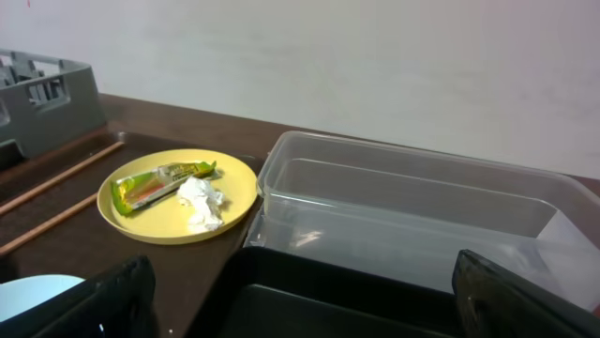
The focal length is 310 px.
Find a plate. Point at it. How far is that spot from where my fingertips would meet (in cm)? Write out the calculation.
Where the fingertips would meet: pixel (296, 279), depth ≈ 9.5 cm
Plate: pixel (178, 195), depth ≈ 35.2 cm
Ahead = object depth - fingertip depth = 35.2 - 9.5 = 25.7 cm
Right of the fingertips ≈ -13.7 cm
Down from the fingertips ≈ -0.2 cm
Distance = √(ahead² + right² + down²) = √(25.7² + (-13.7)² + (-0.2)²) = 29.1 cm
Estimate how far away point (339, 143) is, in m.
0.34
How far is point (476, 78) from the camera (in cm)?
51.7
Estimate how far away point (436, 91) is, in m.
0.54
